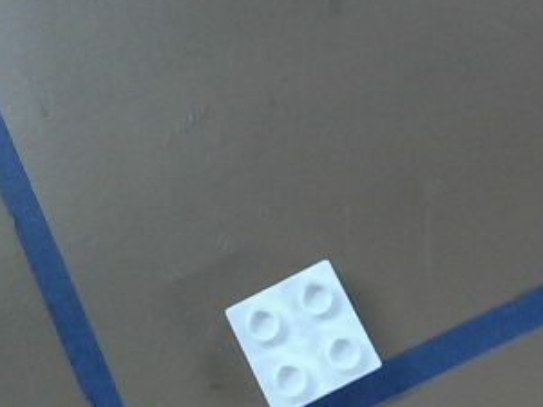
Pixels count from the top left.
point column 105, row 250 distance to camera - 251 millimetres.
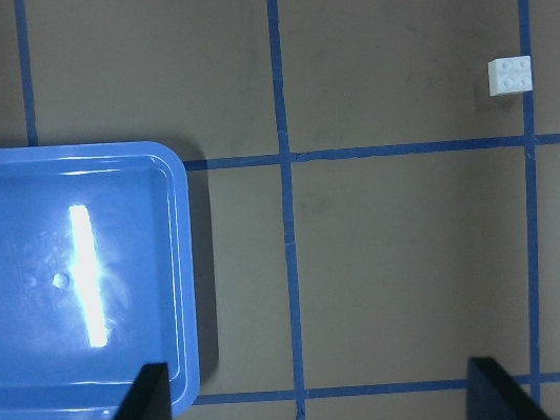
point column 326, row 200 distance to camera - 478 millimetres.
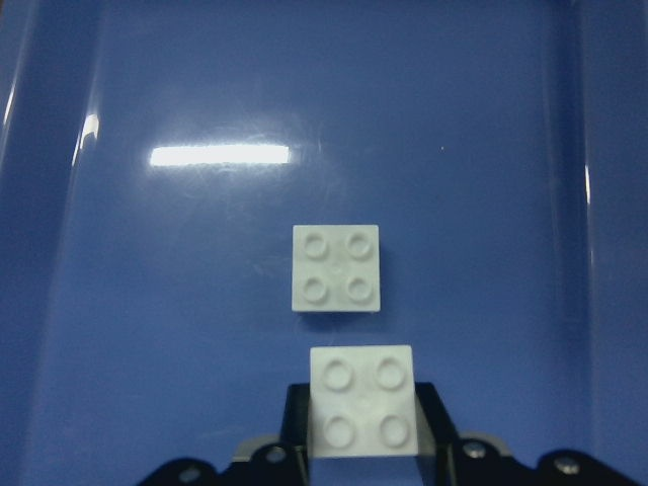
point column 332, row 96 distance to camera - 205 millimetres.
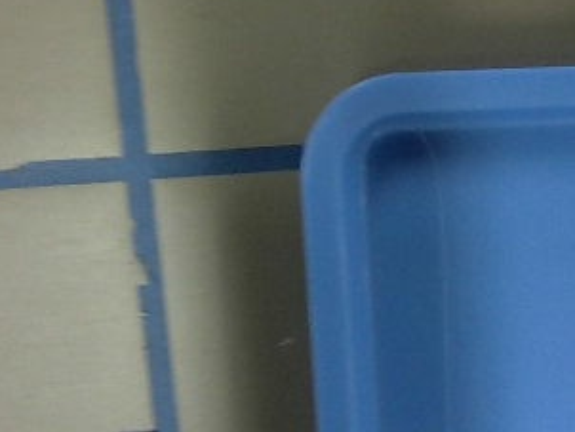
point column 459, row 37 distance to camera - 329 millimetres.
